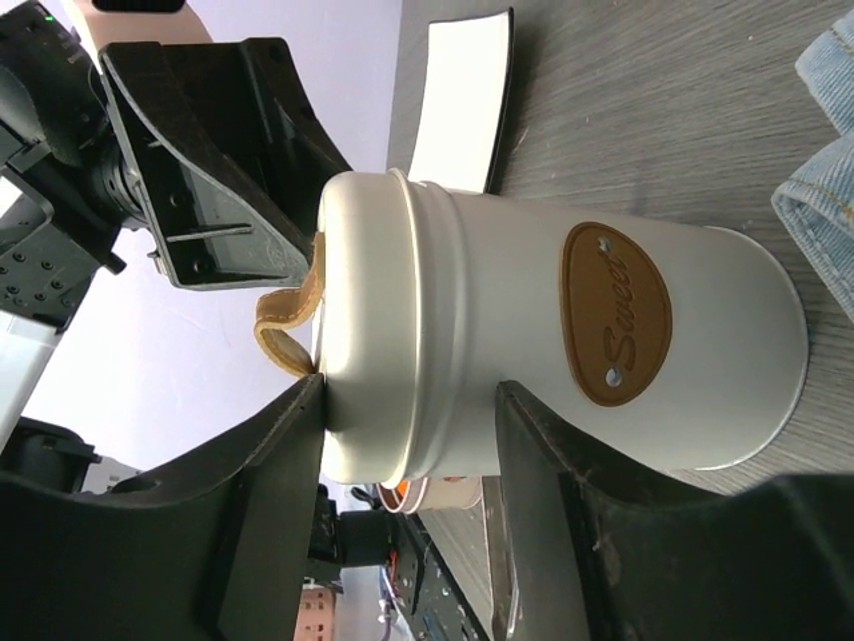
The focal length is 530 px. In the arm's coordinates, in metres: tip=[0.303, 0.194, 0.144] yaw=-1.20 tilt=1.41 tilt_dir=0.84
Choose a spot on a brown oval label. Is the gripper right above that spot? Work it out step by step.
Brown oval label: at (615, 301)
Where the gripper would land: (770, 399)
Error right in the image: about 0.019 m, ignoring height (the point only appears left of the landing spot because of the viewpoint)
Error up in the image: about 0.026 m
Image right, in the arm's axes = (cos(yaw), sin(yaw)) = (cos(-1.20), sin(-1.20)) = (0.362, -0.932)
Image up, in the arm's axes = (-sin(yaw), cos(yaw)) = (0.932, 0.362)
Move = error right * image right + error up * image up = 0.019 * (0.362, -0.932) + 0.026 * (0.932, 0.362) = (0.031, -0.008) m
Target = tip + move = (0.303, 0.194) + (0.031, -0.008) = (0.334, 0.186) m
Distance to move = sqrt(0.031^2 + (-0.008)^2) = 0.032 m
Lined up (within 0.02 m)? 0.032 >= 0.02, so no
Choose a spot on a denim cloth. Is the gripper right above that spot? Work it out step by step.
Denim cloth: at (814, 203)
Where the gripper would land: (770, 399)
Error right in the image: about 0.069 m
Error up in the image: about 0.039 m
Image right, in the arm's axes = (cos(yaw), sin(yaw)) = (cos(-1.20), sin(-1.20)) = (0.362, -0.932)
Image up, in the arm's axes = (-sin(yaw), cos(yaw)) = (0.932, 0.362)
Move = error right * image right + error up * image up = 0.069 * (0.362, -0.932) + 0.039 * (0.932, 0.362) = (0.061, -0.050) m
Target = tip + move = (0.303, 0.194) + (0.061, -0.050) = (0.364, 0.144) m
Distance to move = sqrt(0.061^2 + (-0.050)^2) = 0.079 m
Lined up (within 0.02 m)? 0.079 >= 0.02, so no
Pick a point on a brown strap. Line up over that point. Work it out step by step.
Brown strap: at (283, 310)
Where the gripper would land: (770, 399)
Error right in the image: about -0.019 m
Error up in the image: about 0.025 m
Image right, in the arm's axes = (cos(yaw), sin(yaw)) = (cos(-1.20), sin(-1.20)) = (0.362, -0.932)
Image up, in the arm's axes = (-sin(yaw), cos(yaw)) = (0.932, 0.362)
Move = error right * image right + error up * image up = -0.019 * (0.362, -0.932) + 0.025 * (0.932, 0.362) = (0.016, 0.027) m
Target = tip + move = (0.303, 0.194) + (0.016, 0.027) = (0.319, 0.221) m
Distance to move = sqrt(0.016^2 + 0.027^2) = 0.031 m
Lined up already (within 0.02 m)? 0.031 >= 0.02, so no
